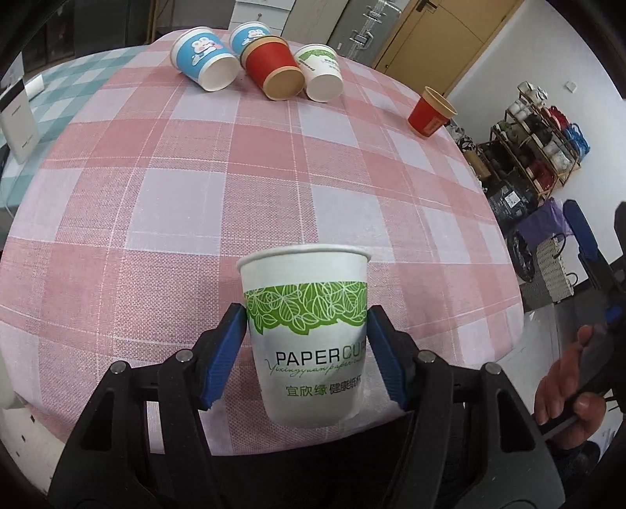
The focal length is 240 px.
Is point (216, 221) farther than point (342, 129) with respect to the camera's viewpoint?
No

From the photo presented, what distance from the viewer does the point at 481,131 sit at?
67.32 inches

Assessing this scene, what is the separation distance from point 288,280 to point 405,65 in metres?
2.59

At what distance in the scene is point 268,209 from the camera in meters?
0.20

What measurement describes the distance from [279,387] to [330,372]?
24mm

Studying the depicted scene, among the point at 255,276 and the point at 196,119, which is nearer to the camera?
the point at 255,276

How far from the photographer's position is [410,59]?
64.65 inches

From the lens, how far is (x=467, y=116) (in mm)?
1849

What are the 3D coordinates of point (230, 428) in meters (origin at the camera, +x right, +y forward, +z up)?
(-0.048, 0.114, -0.113)

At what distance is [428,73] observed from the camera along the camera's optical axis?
1768mm

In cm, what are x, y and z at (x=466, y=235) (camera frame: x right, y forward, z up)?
(23.2, 29.6, 1.6)

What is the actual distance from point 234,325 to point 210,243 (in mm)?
84

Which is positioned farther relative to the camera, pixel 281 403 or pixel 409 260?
pixel 409 260

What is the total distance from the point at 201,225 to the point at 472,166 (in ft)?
6.16

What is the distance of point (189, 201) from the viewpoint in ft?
0.56

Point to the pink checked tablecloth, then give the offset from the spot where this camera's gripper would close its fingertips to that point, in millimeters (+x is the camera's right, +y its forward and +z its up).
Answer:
[196,196], offset (-88, 45, 75)

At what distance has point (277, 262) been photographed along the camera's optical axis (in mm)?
103

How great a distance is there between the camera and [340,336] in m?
0.10
